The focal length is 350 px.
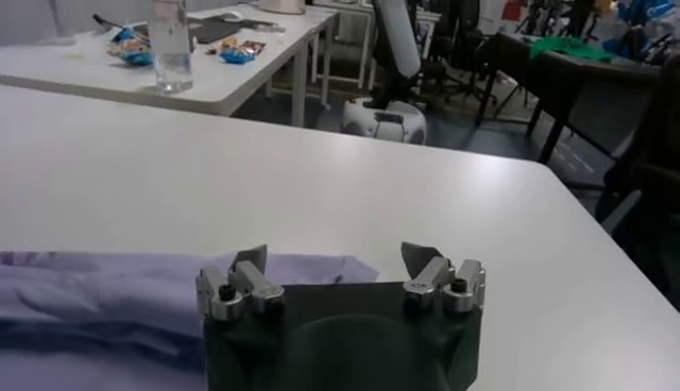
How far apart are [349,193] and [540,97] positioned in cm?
206.9

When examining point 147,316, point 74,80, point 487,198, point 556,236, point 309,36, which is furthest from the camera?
point 309,36

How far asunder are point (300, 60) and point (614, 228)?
1.42 metres

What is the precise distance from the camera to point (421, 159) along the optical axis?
546mm

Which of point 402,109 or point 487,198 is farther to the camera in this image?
point 402,109

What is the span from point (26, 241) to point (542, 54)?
2386 millimetres

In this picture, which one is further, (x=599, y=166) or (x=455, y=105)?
(x=455, y=105)

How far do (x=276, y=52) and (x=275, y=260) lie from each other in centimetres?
96.3

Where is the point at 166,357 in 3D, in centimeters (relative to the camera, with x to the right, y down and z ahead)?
(-12.2, 10.8, 24.0)

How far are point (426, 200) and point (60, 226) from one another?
39.8 cm

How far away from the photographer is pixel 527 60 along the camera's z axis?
86.06 inches

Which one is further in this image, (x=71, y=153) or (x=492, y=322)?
(x=71, y=153)

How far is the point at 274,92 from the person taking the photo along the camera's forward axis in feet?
10.59

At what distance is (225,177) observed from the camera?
0.44 m

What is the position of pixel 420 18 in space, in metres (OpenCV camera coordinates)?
(0.718, -1.699, 3.295)

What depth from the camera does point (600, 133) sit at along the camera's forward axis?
6.821 ft

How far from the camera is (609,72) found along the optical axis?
174.9 centimetres

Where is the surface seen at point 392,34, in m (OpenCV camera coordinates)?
(0.279, -0.944, 2.010)

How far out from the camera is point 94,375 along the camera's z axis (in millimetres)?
224

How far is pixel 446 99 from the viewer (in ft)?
11.66

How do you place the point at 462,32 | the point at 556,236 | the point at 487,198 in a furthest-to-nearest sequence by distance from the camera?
the point at 462,32, the point at 487,198, the point at 556,236

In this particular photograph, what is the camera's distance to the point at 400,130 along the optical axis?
216.6 cm

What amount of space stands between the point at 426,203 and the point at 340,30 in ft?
16.69
